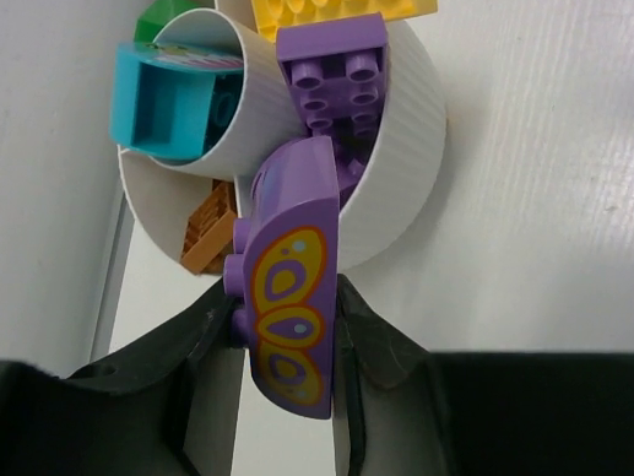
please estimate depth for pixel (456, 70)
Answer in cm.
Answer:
25 centimetres.
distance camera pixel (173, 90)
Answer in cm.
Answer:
16 centimetres.
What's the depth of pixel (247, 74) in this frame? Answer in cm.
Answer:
16 centimetres.
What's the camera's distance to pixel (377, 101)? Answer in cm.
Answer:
16 centimetres.
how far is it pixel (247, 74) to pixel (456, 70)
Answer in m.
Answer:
0.13 metres.
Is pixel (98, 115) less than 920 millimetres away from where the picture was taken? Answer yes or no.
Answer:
Yes.
